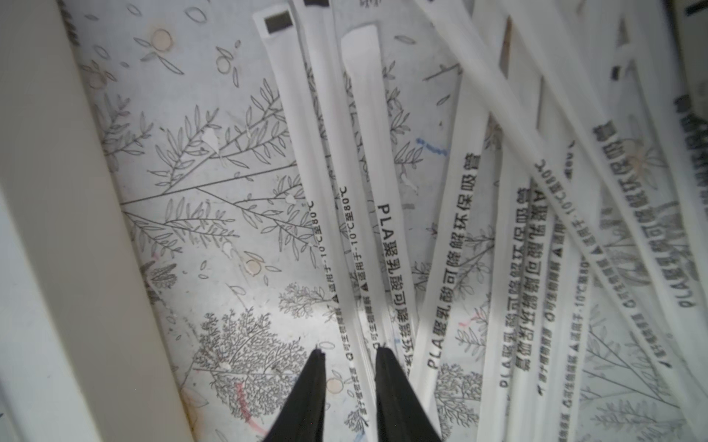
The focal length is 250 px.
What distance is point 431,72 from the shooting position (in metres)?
0.101

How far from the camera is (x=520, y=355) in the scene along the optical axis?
11.9 cm

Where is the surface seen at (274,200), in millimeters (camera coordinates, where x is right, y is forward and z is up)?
(-35, 113, 9)

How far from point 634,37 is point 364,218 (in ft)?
0.394

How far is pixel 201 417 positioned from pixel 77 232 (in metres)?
0.110

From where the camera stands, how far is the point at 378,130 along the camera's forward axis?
0.104 m

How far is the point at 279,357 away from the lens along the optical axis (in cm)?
12.9

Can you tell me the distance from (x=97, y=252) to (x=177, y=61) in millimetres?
79

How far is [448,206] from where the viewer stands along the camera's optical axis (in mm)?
108

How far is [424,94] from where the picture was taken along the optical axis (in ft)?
0.337

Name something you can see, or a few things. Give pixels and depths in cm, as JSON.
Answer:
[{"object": "box wall", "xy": [57, 228], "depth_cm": 8.6}]

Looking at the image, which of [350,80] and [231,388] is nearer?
[350,80]

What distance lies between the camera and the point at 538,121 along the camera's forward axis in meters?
0.100

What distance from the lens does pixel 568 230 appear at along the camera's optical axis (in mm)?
105

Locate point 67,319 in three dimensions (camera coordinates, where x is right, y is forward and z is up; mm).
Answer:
(-97, 85, -32)

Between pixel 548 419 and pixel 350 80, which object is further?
pixel 548 419

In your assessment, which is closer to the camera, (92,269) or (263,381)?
(92,269)

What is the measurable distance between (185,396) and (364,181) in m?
0.145
